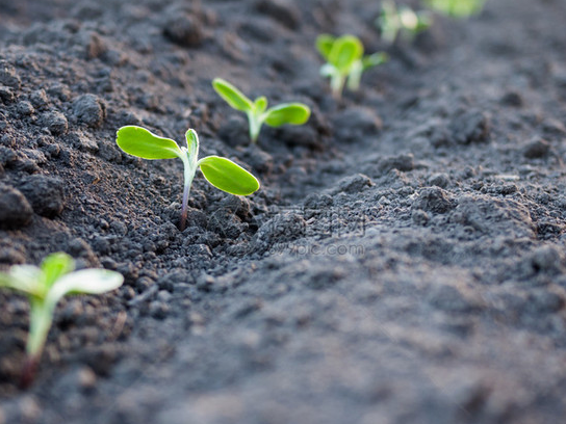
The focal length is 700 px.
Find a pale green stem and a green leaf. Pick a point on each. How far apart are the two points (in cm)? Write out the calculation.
Pale green stem: at (186, 192), depth ≈ 31.1 cm
Green leaf: at (85, 284), depth ≈ 22.6 cm
Difference in the image plane ≈ 4.0 cm
Depth difference = 31.1 - 22.6 = 8.5 cm
Distance = sqrt(difference in the image plane^2 + depth difference^2) = sqrt(4.0^2 + 8.5^2) = 9.4 cm
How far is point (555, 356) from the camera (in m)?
0.23
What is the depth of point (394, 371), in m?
0.21
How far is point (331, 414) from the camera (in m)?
0.20
